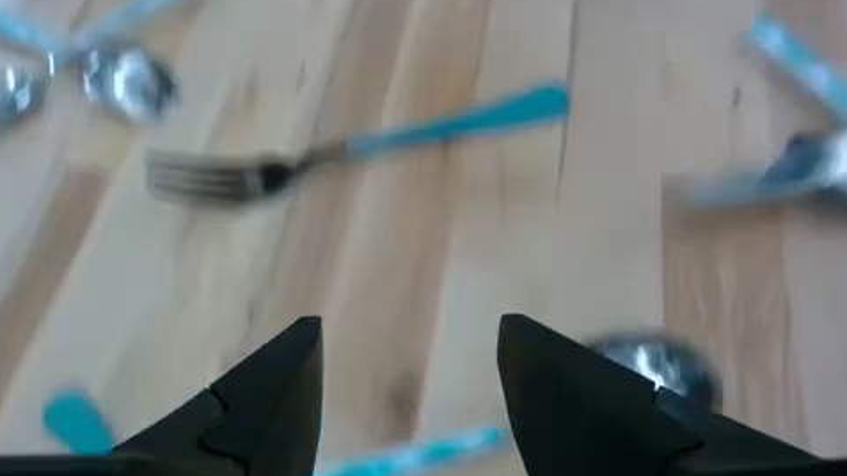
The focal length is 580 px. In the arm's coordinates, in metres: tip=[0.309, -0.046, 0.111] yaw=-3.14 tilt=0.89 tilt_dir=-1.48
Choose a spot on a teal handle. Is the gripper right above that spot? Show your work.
Teal handle: at (411, 460)
Where the gripper would land: (424, 456)
Gap right in the picture ≈ -0.005 m
Gap up in the picture ≈ -0.001 m
Picture right, in the arm's axes = (cos(yaw), sin(yaw)) = (cos(-3.14), sin(-3.14)) = (-1.000, -0.002)
Picture up, in the arm's axes = (-sin(yaw), cos(yaw)) = (0.002, -1.000)
Move = gap right · picture right + gap up · picture up = -0.005 · (-1.000, -0.002) + (-0.001) · (0.002, -1.000) = (0.005, 0.001) m
Target = tip + move = (0.309, -0.046) + (0.005, 0.001) = (0.314, -0.045) m
Length of the move = √(0.005² + 0.001²) = 0.005 m
Lined up (within 0.02 m)? 0.005 < 0.02, so yes
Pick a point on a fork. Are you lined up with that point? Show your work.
Fork: at (316, 160)
Where the gripper would land: (424, 456)
Gap right in the picture ≈ -0.045 m
Gap up in the picture ≈ 0.139 m
Picture right, in the arm's axes = (cos(yaw), sin(yaw)) = (cos(-3.14), sin(-3.14)) = (-1.000, -0.002)
Picture up, in the arm's axes = (-sin(yaw), cos(yaw)) = (0.002, -1.000)
Move = gap right · picture right + gap up · picture up = -0.045 · (-1.000, -0.002) + 0.139 · (0.002, -1.000) = (0.045, -0.139) m
Target = tip + move = (0.309, -0.046) + (0.045, -0.139) = (0.354, -0.185) m
Length of the move = √(0.045² + (-0.139)²) = 0.146 m
Lined up (within 0.02 m)? 0.146 ≥ 0.02, so no
